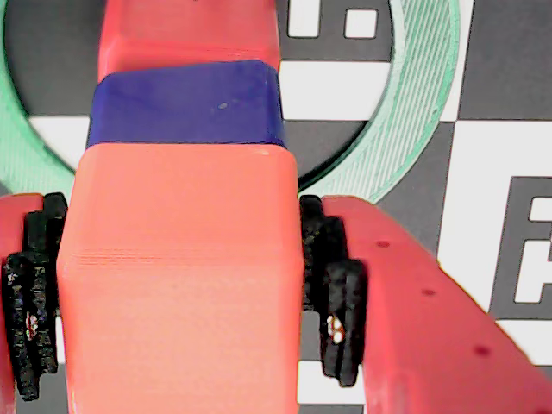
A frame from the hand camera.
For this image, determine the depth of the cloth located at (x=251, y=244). I don't see the cloth anywhere in the frame.
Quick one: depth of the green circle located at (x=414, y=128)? 108 millimeters
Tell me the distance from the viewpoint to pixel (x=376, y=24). 99 millimeters
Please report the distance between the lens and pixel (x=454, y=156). 111 millimeters
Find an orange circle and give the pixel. There isn't an orange circle in this view.
